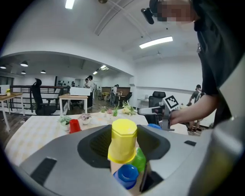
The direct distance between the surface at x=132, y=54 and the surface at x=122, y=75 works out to 191 centimetres.
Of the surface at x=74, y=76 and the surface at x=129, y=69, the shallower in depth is the surface at x=129, y=69.
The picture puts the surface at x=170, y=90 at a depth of 240 centimetres.
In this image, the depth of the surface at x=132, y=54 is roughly 300 centimetres.
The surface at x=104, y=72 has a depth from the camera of 589 centimetres.
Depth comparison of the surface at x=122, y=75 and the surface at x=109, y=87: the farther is the surface at x=109, y=87.
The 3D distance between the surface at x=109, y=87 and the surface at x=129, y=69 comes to 315 centimetres.
